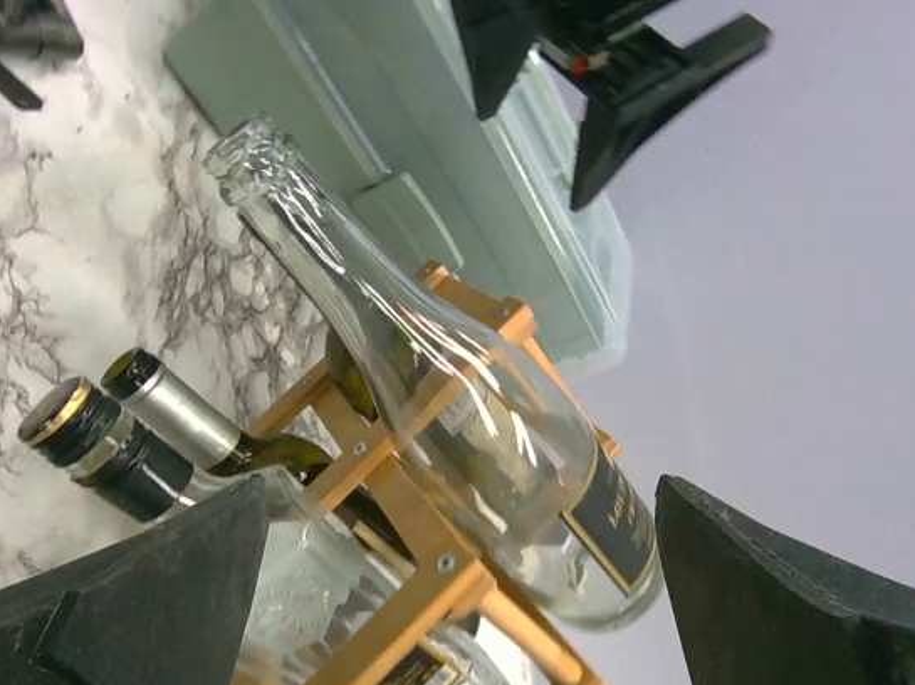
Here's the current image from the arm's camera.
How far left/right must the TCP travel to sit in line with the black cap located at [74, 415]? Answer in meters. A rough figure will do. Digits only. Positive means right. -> -0.13
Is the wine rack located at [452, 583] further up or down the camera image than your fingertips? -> down
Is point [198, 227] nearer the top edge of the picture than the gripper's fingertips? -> yes
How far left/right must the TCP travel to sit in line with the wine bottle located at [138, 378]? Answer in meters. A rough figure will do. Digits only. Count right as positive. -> -0.16
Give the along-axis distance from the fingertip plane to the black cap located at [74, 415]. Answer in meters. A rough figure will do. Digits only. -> 0.06
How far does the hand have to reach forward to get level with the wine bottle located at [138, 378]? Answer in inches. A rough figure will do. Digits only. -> 5
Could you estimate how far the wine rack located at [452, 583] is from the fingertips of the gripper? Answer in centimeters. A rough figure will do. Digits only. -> 11
